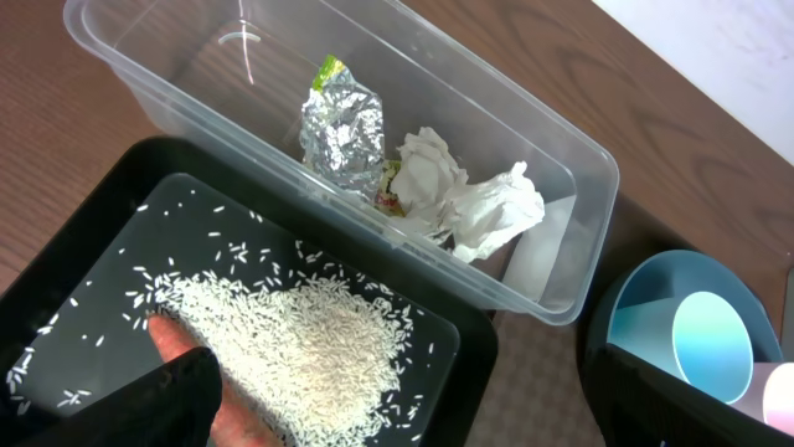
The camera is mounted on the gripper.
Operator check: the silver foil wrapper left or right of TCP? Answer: Left.
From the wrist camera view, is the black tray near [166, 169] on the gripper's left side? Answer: Yep.
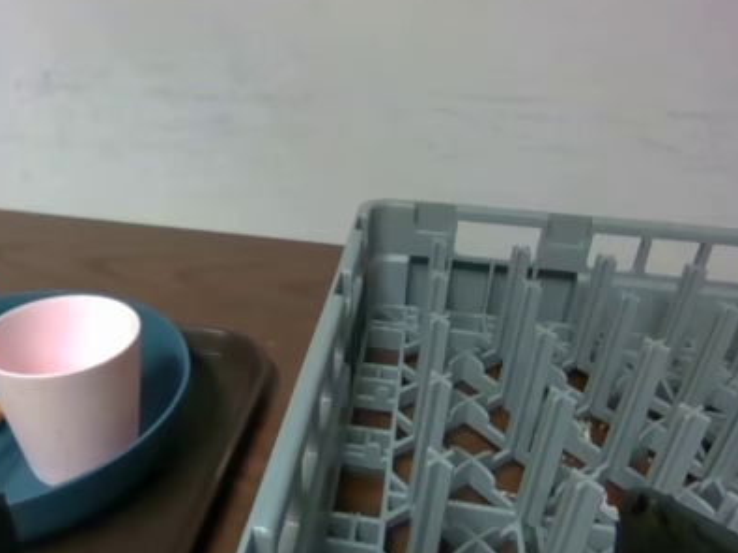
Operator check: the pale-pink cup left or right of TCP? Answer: Left.
